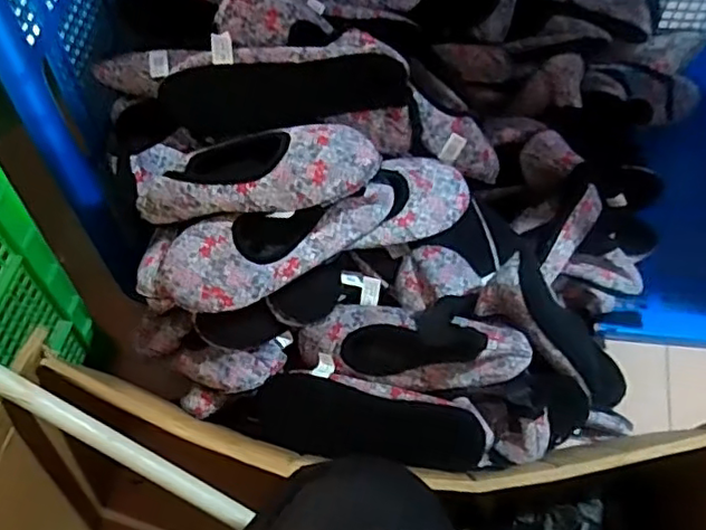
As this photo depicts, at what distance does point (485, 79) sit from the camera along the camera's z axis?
1048 millimetres

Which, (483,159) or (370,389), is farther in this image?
(483,159)

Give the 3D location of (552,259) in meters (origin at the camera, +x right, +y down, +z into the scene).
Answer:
(0.252, -0.003, 0.860)

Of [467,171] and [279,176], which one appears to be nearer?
[279,176]

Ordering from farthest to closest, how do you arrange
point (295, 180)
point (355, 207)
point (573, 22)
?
1. point (573, 22)
2. point (355, 207)
3. point (295, 180)

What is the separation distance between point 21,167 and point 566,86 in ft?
3.219

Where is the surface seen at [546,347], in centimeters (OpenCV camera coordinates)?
(20.1, 8.8, 69.5)

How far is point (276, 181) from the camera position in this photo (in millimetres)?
647

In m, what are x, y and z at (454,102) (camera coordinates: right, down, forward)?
(0.129, -0.206, 0.896)

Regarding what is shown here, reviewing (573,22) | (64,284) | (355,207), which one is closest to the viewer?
(355,207)

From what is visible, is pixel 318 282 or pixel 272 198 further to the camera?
pixel 318 282

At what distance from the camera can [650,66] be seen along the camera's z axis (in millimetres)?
1097

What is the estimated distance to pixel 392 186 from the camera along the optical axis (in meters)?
0.743

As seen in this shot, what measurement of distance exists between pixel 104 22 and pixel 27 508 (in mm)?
618

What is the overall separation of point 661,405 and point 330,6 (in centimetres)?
69.9

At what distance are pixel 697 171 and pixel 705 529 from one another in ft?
2.792

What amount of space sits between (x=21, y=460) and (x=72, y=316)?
0.745ft

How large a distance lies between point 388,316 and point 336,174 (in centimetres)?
16.7

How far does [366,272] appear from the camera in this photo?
793 millimetres

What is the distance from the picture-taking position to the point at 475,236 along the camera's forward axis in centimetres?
80.1

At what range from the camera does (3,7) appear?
0.672 meters

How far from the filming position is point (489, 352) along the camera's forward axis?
64.2 cm

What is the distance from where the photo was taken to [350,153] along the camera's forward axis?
649mm
